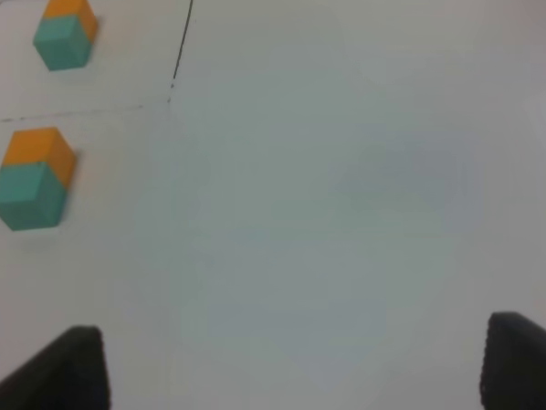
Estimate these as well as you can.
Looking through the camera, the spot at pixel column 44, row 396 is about 9.1 centimeters away.
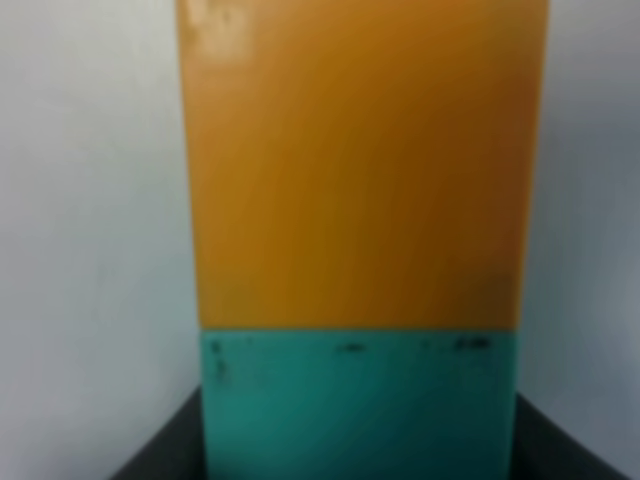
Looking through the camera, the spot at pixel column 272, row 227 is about 7.4 centimeters away.
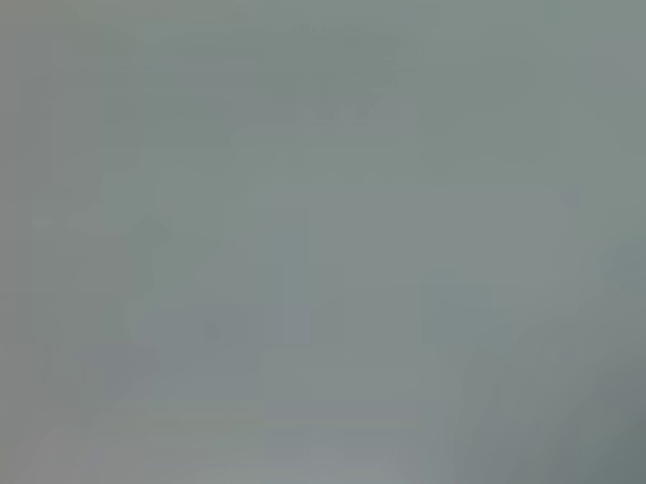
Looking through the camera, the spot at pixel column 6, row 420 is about 32.9 centimeters away.
